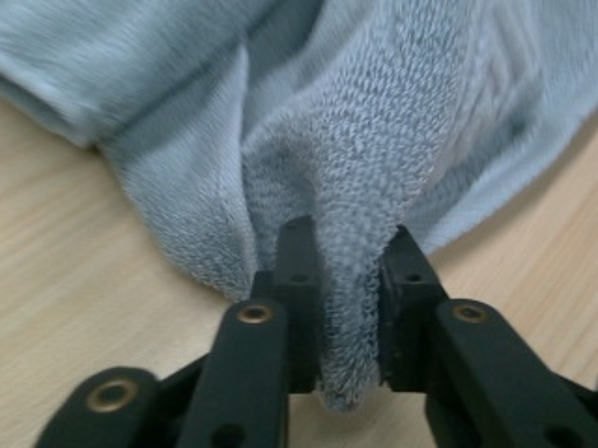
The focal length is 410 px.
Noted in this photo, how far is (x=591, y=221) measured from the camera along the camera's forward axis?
14.8cm

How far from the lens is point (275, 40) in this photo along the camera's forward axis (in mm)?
153

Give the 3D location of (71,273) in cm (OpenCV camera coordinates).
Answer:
(-6.8, 1.5, 12.1)

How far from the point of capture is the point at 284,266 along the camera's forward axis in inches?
3.23

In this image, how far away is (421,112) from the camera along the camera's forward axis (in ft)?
0.297

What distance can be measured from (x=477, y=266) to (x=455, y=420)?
0.077 metres

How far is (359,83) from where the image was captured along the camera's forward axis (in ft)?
0.298

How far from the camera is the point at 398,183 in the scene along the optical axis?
0.293 ft

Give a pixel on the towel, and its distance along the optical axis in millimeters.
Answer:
(372, 140), 89 millimeters

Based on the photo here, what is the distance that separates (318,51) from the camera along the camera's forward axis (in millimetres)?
131

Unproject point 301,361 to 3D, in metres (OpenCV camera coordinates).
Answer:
(0.001, 0.026, 0.076)

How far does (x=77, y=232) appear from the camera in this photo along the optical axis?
0.129m

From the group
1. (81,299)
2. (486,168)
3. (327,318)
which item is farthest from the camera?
(486,168)

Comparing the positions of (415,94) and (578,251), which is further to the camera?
(578,251)

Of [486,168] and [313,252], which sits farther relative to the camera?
[486,168]

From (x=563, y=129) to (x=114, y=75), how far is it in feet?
0.546

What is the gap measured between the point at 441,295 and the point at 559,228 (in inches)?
3.82
